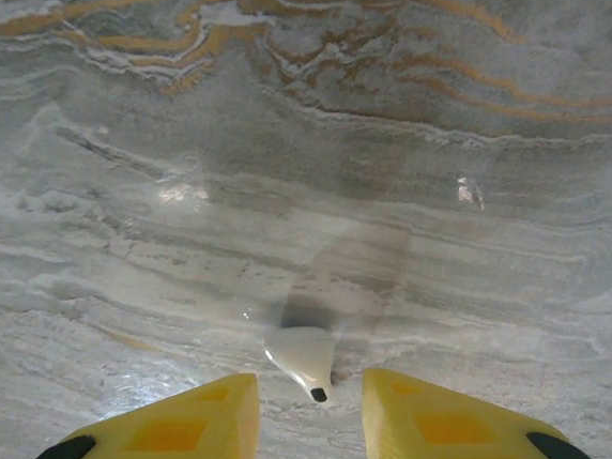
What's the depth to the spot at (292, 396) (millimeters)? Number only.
122

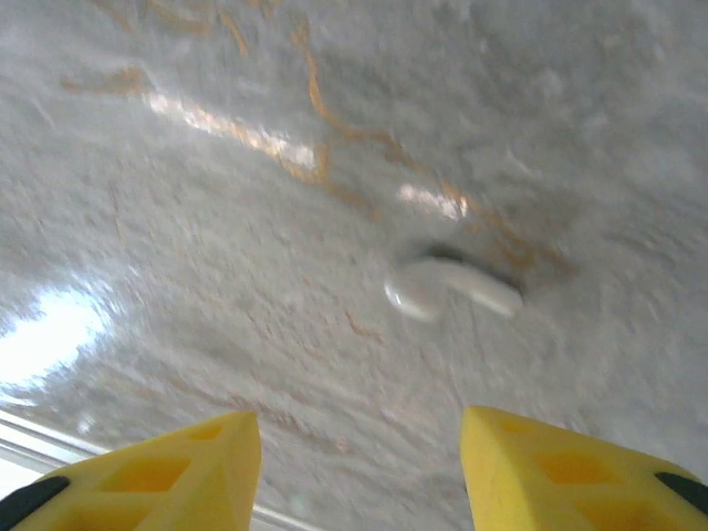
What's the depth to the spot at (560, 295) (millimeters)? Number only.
104

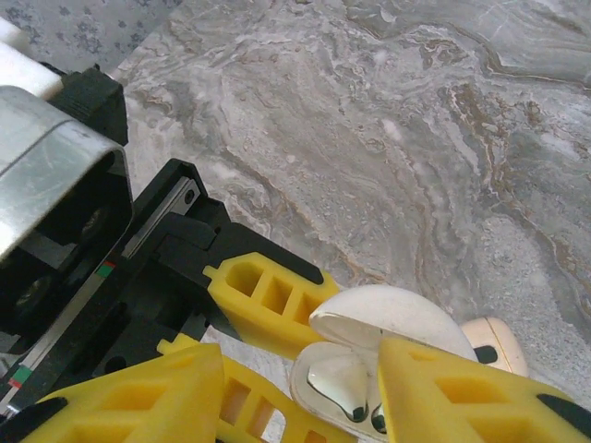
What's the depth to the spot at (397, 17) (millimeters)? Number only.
456

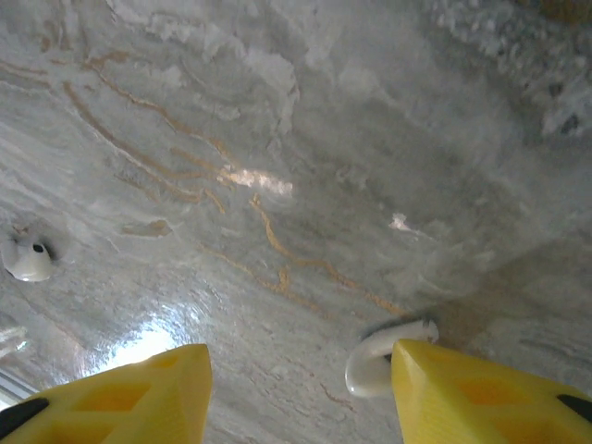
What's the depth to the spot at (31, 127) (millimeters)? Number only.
123

